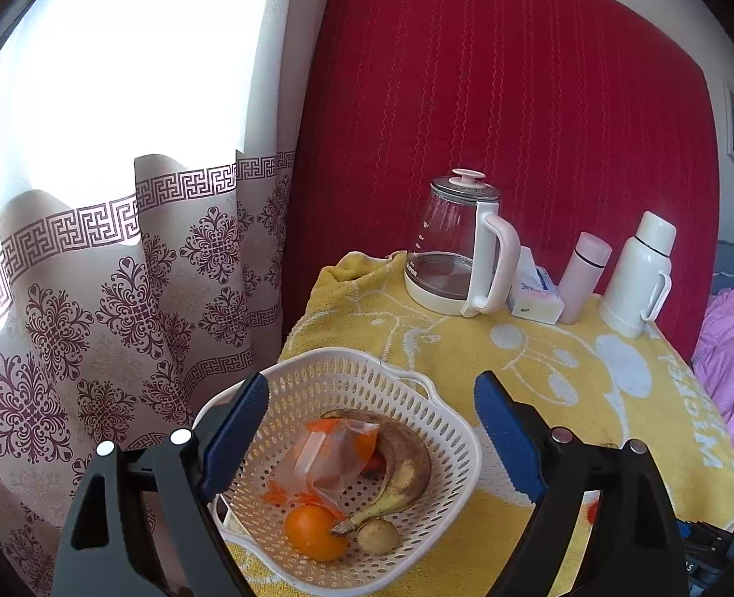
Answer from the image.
Q: At what distance from the camera does the kiwi near (378, 535) appear?
A: roughly 13.7 cm
Q: Compute the depth of point (181, 140) in camera coordinates.
A: roughly 37.2 cm
Q: Which one is more distant from the lens: the basket near (462, 468) or point (193, 342)?
A: point (193, 342)
